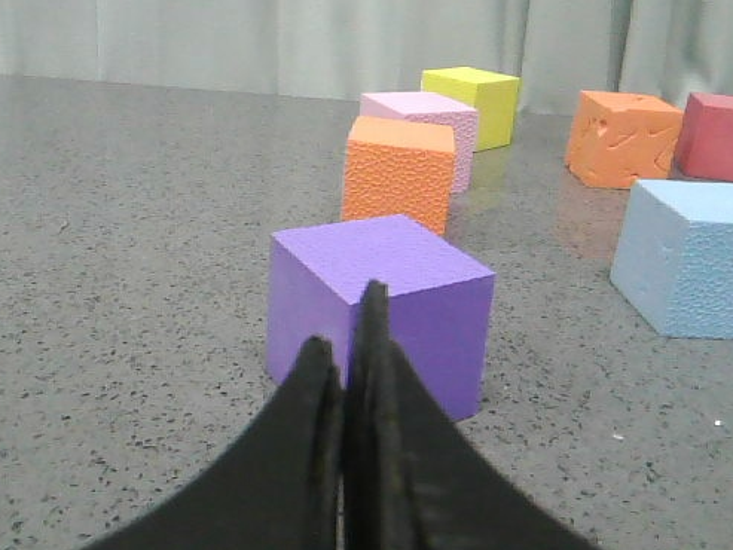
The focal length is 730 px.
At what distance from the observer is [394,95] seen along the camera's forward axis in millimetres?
516

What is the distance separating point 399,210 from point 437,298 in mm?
168

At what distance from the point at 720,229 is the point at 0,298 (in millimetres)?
321

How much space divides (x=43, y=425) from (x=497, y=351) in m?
0.18

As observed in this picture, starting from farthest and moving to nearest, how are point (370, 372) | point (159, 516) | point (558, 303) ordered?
point (558, 303), point (370, 372), point (159, 516)

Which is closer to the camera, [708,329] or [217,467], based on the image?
[217,467]

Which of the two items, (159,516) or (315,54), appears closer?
(159,516)

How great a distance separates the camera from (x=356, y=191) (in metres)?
0.40

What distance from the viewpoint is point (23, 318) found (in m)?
0.31

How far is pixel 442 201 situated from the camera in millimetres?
401

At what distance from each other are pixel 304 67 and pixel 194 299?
1.540 ft

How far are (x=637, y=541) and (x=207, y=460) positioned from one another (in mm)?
136

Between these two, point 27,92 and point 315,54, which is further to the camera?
point 315,54

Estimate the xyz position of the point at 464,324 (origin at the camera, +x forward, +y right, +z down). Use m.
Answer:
(0.255, 0.034, 0.017)

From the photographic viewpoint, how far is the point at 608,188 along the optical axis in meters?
0.55

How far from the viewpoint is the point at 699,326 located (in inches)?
13.66

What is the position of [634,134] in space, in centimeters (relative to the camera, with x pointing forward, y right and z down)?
(53.4, 19.6, -10.3)

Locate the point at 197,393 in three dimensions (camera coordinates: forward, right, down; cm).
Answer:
(27.5, -6.3, 4.4)

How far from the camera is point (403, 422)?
0.300ft

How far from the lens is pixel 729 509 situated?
0.808ft

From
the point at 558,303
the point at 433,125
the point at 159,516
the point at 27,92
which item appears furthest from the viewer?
the point at 27,92

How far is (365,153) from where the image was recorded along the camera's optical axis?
1.289 ft

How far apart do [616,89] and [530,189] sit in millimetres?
329
